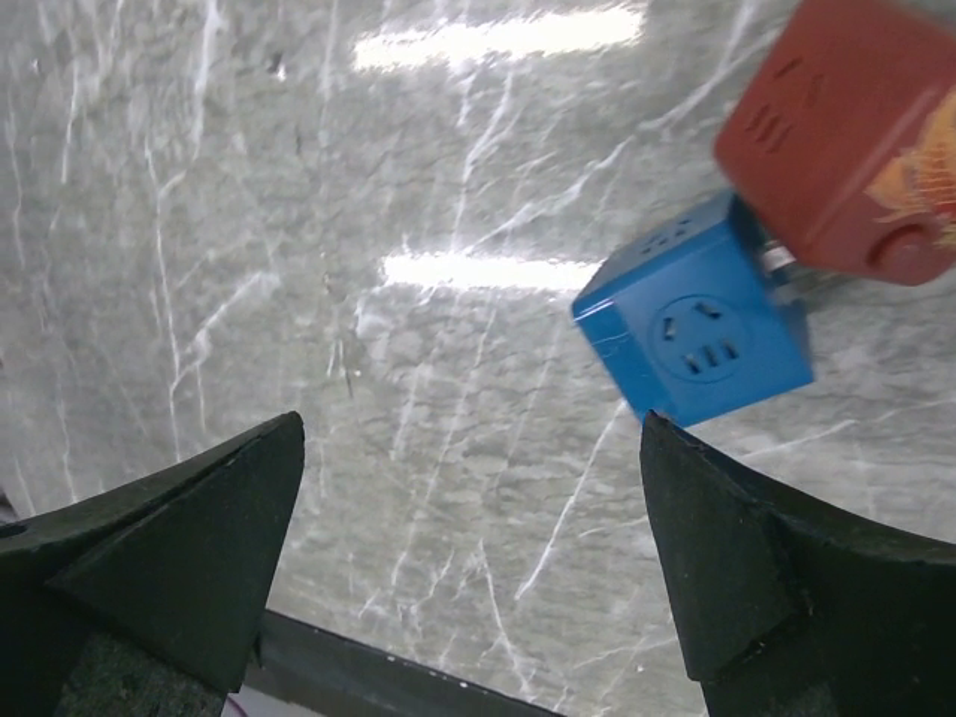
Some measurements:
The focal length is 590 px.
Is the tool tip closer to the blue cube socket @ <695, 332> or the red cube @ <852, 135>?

blue cube socket

